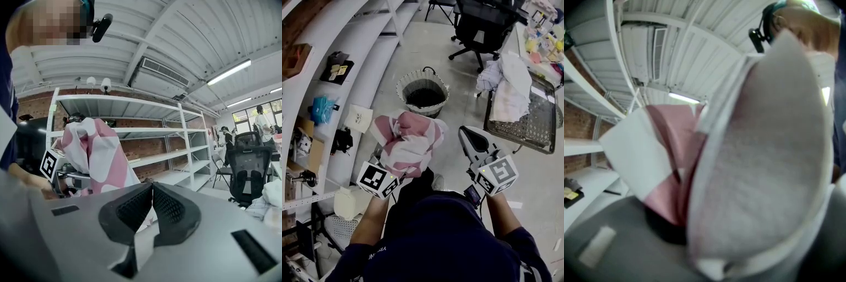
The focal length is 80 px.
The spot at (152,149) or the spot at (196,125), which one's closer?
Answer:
The spot at (152,149).
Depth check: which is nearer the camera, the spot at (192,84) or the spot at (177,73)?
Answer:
The spot at (177,73).
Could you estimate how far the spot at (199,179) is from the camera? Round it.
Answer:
~1.7 meters.
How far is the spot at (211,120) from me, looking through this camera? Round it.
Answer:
~3.7 meters.
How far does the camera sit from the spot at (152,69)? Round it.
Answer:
~1.2 meters.
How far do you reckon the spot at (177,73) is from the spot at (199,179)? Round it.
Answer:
~2.6 meters.
